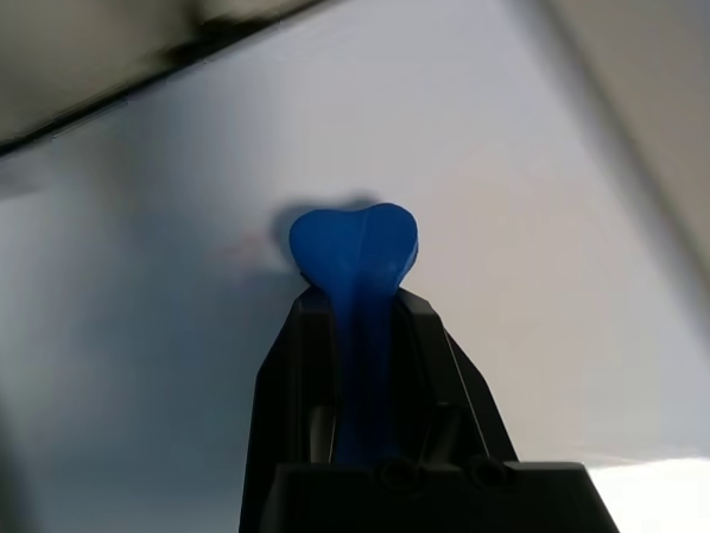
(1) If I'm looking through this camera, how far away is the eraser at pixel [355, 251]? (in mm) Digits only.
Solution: 138
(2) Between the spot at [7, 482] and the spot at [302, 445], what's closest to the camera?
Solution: spot at [302, 445]
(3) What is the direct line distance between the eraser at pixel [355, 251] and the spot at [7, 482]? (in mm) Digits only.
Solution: 142
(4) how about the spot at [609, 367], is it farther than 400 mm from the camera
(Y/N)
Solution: N
